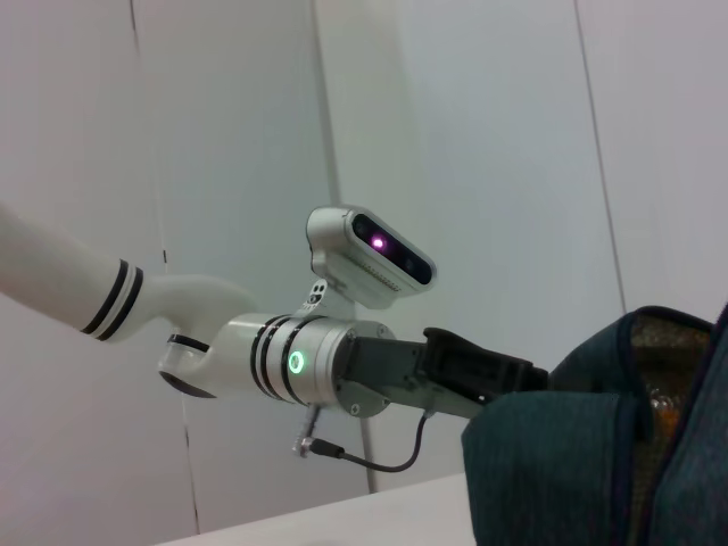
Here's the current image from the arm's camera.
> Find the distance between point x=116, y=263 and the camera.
Approximately 0.48 metres
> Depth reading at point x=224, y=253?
Approximately 1.44 metres
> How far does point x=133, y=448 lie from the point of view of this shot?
Approximately 1.40 metres
